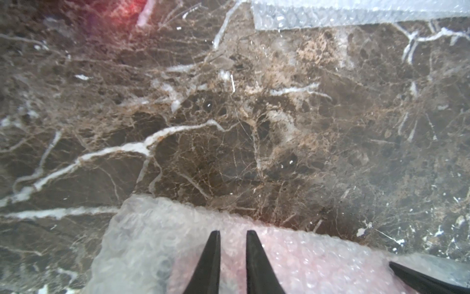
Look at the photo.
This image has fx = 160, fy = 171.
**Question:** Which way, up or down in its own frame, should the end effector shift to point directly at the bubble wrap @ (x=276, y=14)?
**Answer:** up

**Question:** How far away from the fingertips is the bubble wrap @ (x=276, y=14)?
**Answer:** 159 mm

